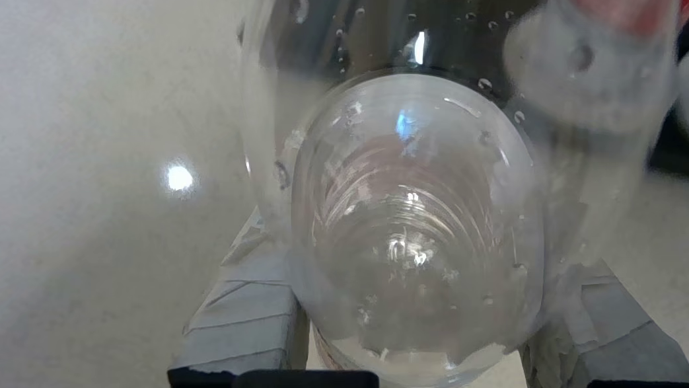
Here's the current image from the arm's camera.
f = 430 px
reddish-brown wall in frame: No.
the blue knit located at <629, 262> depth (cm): Can't see any blue knit.
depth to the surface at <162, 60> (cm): 26.3
